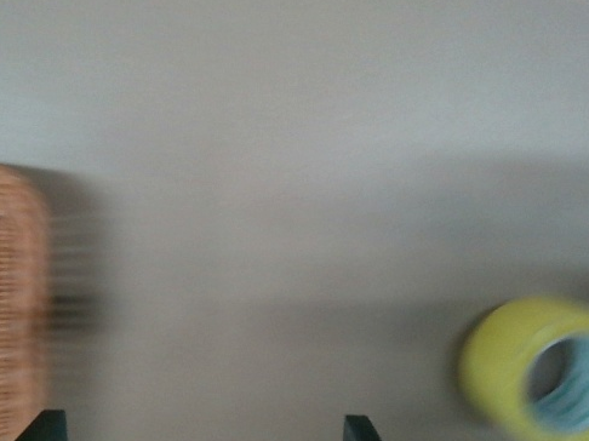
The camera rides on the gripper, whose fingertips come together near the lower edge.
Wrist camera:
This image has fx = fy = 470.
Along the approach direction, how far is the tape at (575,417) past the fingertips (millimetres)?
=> 180
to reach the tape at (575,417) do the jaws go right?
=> yes
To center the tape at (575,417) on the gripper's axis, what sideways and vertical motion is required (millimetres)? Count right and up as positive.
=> 265, -70
